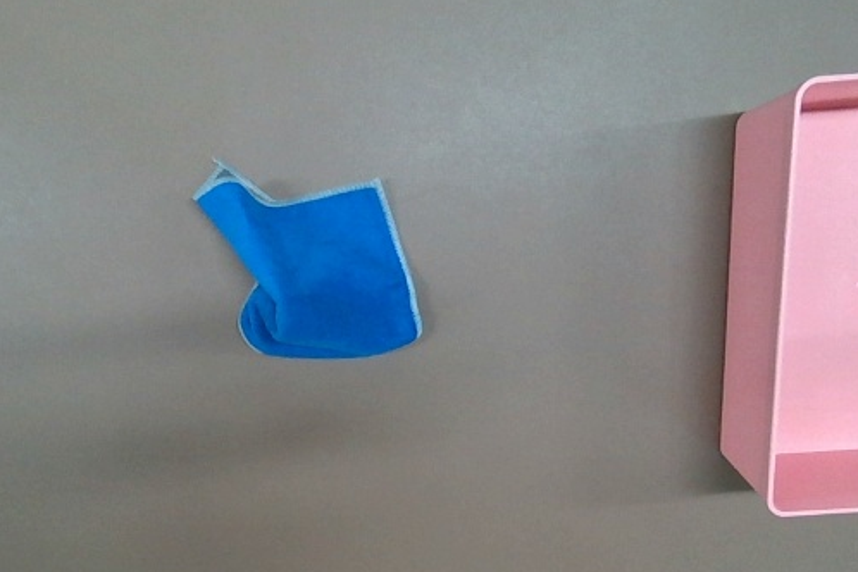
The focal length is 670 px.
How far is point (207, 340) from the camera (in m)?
0.599
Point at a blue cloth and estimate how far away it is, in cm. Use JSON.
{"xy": [335, 297], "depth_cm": 55.1}
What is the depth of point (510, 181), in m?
0.558
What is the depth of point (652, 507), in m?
0.626
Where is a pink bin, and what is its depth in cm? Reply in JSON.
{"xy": [827, 373], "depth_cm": 58.8}
